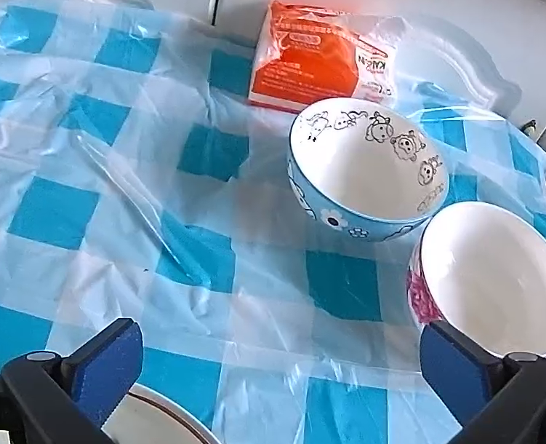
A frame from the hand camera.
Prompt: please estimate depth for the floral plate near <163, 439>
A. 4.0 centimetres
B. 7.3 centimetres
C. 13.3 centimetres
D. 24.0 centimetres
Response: D.

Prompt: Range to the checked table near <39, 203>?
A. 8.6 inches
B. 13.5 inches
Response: B.

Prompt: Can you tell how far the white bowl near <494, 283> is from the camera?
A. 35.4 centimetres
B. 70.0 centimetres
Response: A.

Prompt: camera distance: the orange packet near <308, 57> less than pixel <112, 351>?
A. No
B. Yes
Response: A.

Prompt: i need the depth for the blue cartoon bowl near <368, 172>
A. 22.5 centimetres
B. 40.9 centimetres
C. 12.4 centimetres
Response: B.

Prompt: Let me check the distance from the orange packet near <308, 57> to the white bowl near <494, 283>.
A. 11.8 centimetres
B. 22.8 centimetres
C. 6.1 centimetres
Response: B.

